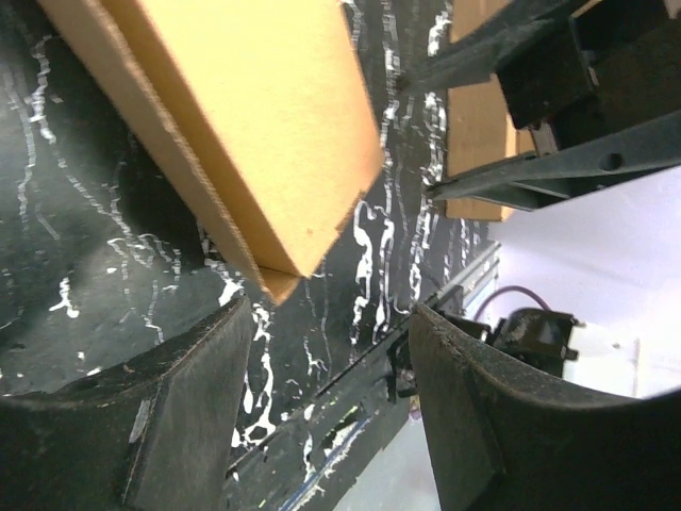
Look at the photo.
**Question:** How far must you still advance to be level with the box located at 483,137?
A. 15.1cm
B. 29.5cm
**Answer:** B.

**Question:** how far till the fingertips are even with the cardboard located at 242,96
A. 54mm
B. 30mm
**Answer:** A.

